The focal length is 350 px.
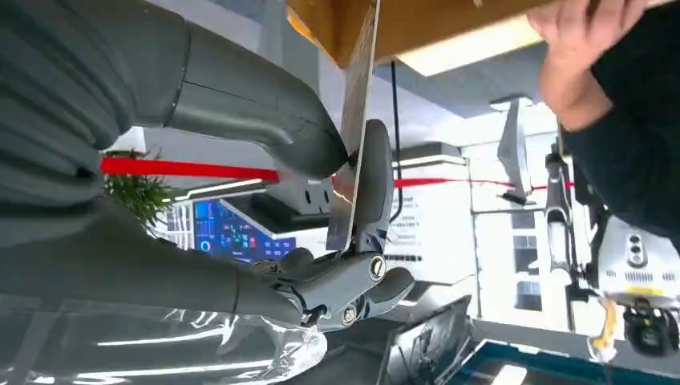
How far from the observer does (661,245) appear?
1.343 meters

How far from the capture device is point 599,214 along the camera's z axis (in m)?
1.511

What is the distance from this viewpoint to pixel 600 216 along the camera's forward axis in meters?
1.510

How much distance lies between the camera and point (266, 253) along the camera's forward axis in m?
7.296

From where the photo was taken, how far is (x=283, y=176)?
1.239 meters
